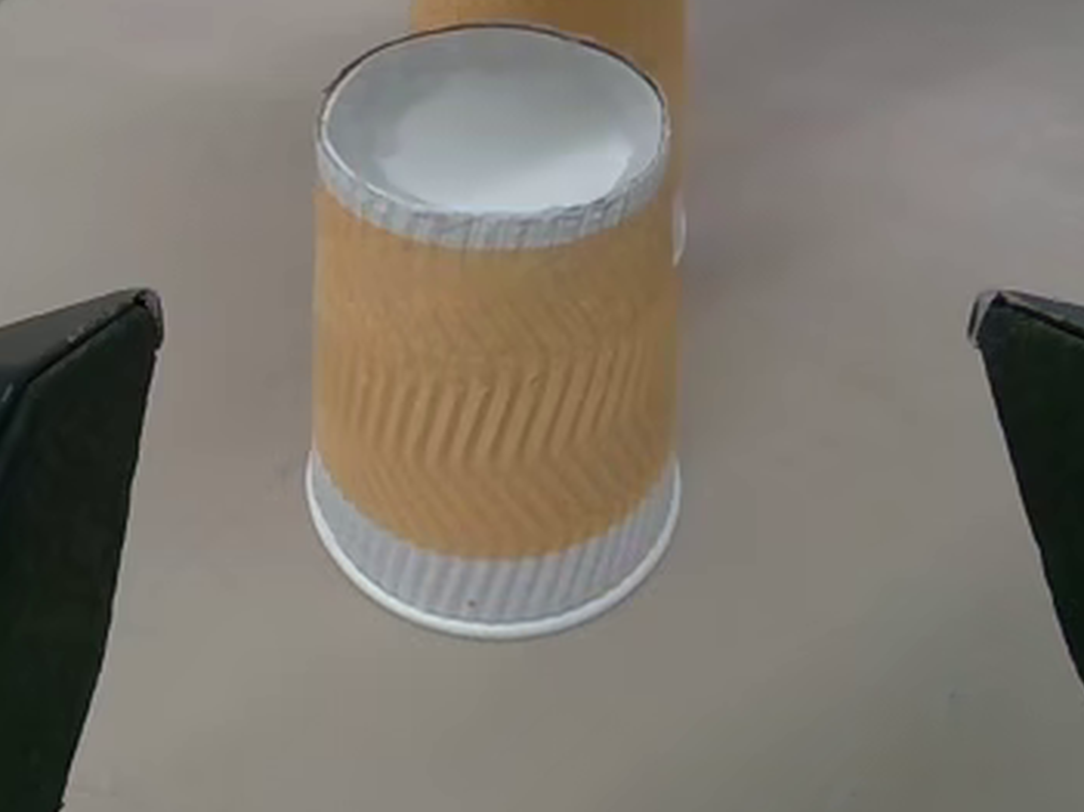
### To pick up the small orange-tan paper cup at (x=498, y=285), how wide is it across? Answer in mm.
Approximately 57 millimetres.

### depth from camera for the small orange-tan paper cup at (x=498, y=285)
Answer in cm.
Approximately 16.9 centimetres.

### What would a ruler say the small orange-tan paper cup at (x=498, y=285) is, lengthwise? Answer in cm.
Approximately 10.2 centimetres.

